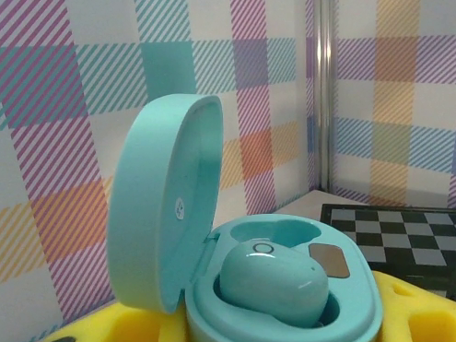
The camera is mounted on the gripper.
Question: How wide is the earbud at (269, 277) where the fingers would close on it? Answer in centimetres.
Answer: approximately 1.3 cm

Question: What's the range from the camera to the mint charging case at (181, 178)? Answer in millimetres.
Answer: approximately 82 mm

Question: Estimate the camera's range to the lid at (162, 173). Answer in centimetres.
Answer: approximately 5.3 cm

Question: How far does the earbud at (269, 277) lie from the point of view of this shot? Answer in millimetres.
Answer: approximately 62 mm

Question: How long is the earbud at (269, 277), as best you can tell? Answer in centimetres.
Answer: approximately 2.0 cm

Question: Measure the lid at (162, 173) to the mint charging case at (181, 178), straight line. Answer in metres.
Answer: approximately 0.030 m

